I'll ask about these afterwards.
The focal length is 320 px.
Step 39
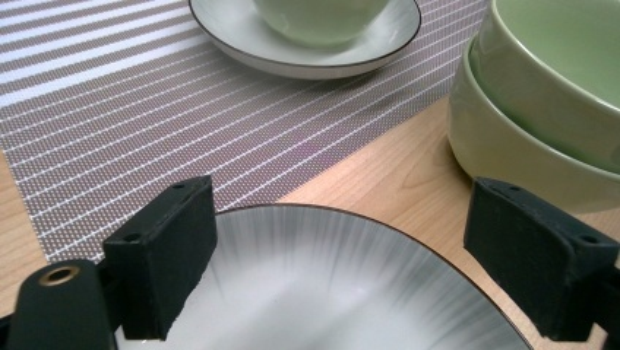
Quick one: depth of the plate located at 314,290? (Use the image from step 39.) The depth of the plate located at 314,290 is 0.137 m.
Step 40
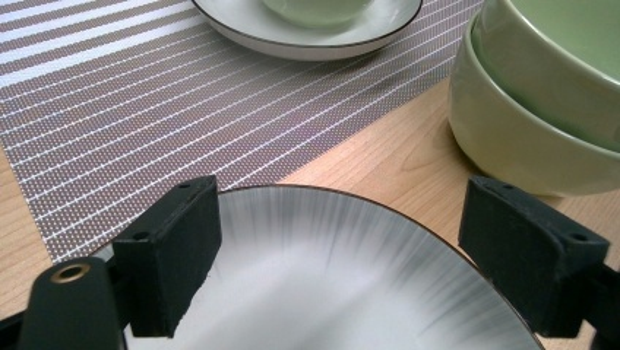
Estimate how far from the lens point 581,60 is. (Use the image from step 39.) Point 581,60 lies at roughly 0.193 m from the camera.
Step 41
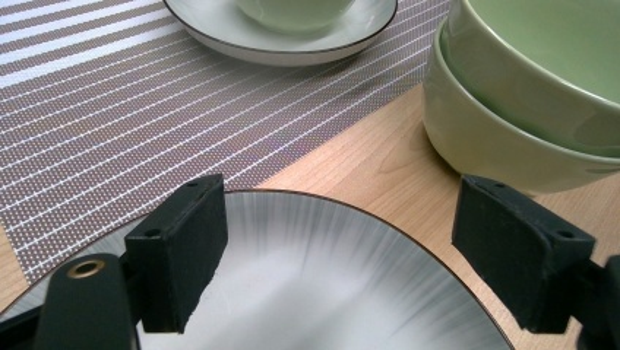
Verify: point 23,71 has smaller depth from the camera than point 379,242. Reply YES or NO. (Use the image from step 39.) NO
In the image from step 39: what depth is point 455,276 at As far as I can tell, point 455,276 is 0.119 m from the camera.
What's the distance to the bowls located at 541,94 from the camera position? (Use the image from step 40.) The z-distance from the camera to the bowls located at 541,94 is 0.125 m.
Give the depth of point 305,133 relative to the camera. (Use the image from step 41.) The camera is separated from point 305,133 by 0.202 m.
